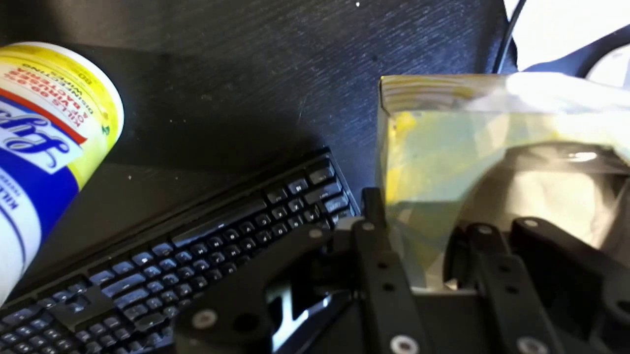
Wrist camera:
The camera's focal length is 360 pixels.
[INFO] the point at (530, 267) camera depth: 0.098 metres
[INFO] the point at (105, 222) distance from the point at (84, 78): 0.173 metres
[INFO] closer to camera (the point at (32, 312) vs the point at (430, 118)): The point at (430, 118)
